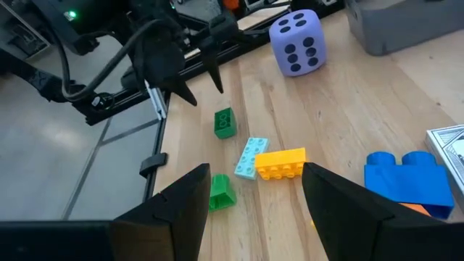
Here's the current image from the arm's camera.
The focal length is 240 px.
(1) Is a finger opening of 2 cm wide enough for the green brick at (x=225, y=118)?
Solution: nope
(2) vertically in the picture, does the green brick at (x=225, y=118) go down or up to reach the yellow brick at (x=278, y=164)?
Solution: down
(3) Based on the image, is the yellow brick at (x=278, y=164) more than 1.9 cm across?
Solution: yep
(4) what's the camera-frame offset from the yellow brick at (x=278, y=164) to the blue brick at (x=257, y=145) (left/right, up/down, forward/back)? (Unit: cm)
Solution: left by 2.0, then up by 2.0, then forward by 5.9
